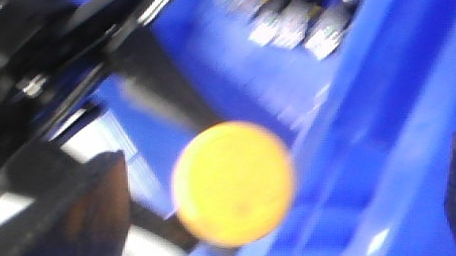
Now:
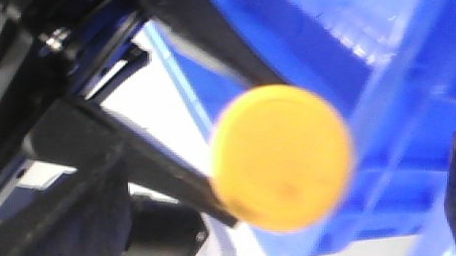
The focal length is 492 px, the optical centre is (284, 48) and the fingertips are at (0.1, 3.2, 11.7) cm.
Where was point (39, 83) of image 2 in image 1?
[4, 129]
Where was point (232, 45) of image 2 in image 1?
[187, 95]
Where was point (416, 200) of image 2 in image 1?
[340, 242]
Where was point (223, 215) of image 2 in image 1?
[182, 239]
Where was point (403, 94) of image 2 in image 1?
[329, 141]
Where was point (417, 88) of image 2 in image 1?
[340, 136]
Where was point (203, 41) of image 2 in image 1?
[163, 90]
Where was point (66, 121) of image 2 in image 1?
[37, 159]
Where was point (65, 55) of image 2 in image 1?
[40, 100]
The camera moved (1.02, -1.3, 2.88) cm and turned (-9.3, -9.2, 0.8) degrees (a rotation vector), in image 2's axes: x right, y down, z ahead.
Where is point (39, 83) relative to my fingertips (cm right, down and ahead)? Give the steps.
In image 1: (4, 129)
Lens distortion: small
With the camera's turn undone = (4, 129) rotated by (9.3, 9.2, -0.8) degrees = (104, 48)
Shift in x = 104 - 39 = 65 px
Pixels from centre = 104 - 284 = -180 px
Depth = (focal length · move right - pixels from centre · move ahead) / shift = (492 · 1.02 - (-180) · 2.88) / 65 = (501.84 - (-518.4)) / 65 = 1020.24 / 65 = 15.7 cm
Right of the camera = (x - centre x) · depth / focal length = (39 - 284) · 15.7 / 492 = -7.8 cm
Down from the camera = (y - centre y) · depth / focal length = (83 - 48) · 15.7 / 492 = 1.1 cm
From the fingertips = (right, down, depth) - fingertips = (-7.8, 1.1, 15.7) - (0.1, 3.2, 11.7) = (-7.9, -2.1, 4.0) cm
Would the fingertips close on that exact spot? no
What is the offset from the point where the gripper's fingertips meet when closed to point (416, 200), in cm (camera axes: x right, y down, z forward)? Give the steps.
In image 1: (340, 242)
Lens distortion: small
With the camera's turn undone = (340, 242) rotated by (9.3, 9.2, -0.8) degrees = (420, 158)
Shift in y = 158 - 200 = -42 px
Pixels from centre = 158 - 48 = 110 px
Depth = (focal length · move down - pixels from centre · move ahead) / shift = (492 · (-1.3) - 110 · 2.88) / (-42) = (-639.6 - 316.8) / (-42) = -956.4 / (-42) = 22.8 cm
Right of the camera = (x - centre x) · depth / focal length = (416 - 284) · 22.8 / 492 = 6.1 cm
Down from the camera = (y - centre y) · depth / focal length = (200 - 48) · 22.8 / 492 = 7.0 cm
From the fingertips = (right, down, depth) - fingertips = (6.1, 7.0, 22.8) - (0.1, 3.2, 11.7) = (6.0, 3.8, 11.1) cm
Would the fingertips close on that exact spot? no
